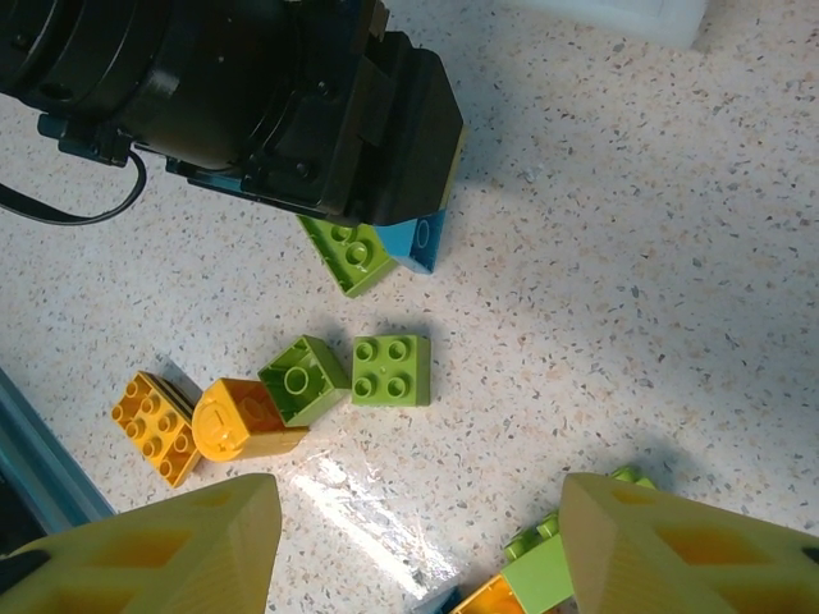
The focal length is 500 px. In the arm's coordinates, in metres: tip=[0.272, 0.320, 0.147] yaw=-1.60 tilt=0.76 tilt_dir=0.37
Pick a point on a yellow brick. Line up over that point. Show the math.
Yellow brick: at (154, 429)
Going straight down, the gripper lands at: (526, 459)
Error right in the picture ≈ -0.192 m
Error up in the picture ≈ 0.013 m
Picture right, in the arm's axes = (cos(yaw), sin(yaw)) = (cos(-1.60), sin(-1.60)) = (-0.029, -1.000)
Picture up, in the arm's axes = (-sin(yaw), cos(yaw)) = (1.000, -0.029)
Move = error right * picture right + error up * picture up = -0.192 * (-0.029, -1.000) + 0.013 * (1.000, -0.029) = (0.019, 0.192) m
Goal = tip + move = (0.272, 0.320) + (0.019, 0.192) = (0.291, 0.512) m
Length of the move = sqrt(0.019^2 + 0.192^2) = 0.193 m
Lined up to begin with (within 0.02 m)? 0.193 >= 0.02, so no
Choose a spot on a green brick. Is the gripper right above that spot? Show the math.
Green brick: at (346, 252)
Going straight down, the gripper lands at: (526, 459)
Error right in the picture ≈ -0.082 m
Error up in the picture ≈ 0.100 m
Picture right, in the arm's axes = (cos(yaw), sin(yaw)) = (cos(-1.60), sin(-1.60)) = (-0.029, -1.000)
Picture up, in the arm's axes = (-sin(yaw), cos(yaw)) = (1.000, -0.029)
Move = error right * picture right + error up * picture up = -0.082 * (-0.029, -1.000) + 0.100 * (1.000, -0.029) = (0.102, 0.079) m
Goal = tip + move = (0.272, 0.320) + (0.102, 0.079) = (0.374, 0.399) m
Length of the move = sqrt(0.102^2 + 0.079^2) = 0.129 m
Lined up (within 0.02 m)? 0.129 >= 0.02, so no
